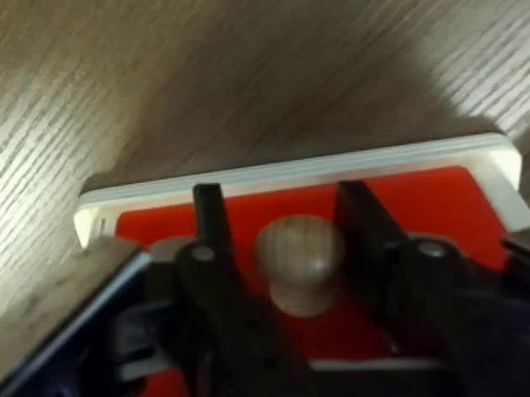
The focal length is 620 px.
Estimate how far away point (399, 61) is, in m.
0.190
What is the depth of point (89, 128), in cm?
21.1
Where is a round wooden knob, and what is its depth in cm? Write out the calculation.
Pixel: (300, 240)
Edges: (294, 216), (312, 316)
Span in the image = sqrt((312 - 294)^2 + (316 - 216)^2) = 102 px
Actual span ≈ 2.6 cm
Depth = focal length * actual span / span in the image = 620 * 2.6 / 102 = 15.8 cm
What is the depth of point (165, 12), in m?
0.185
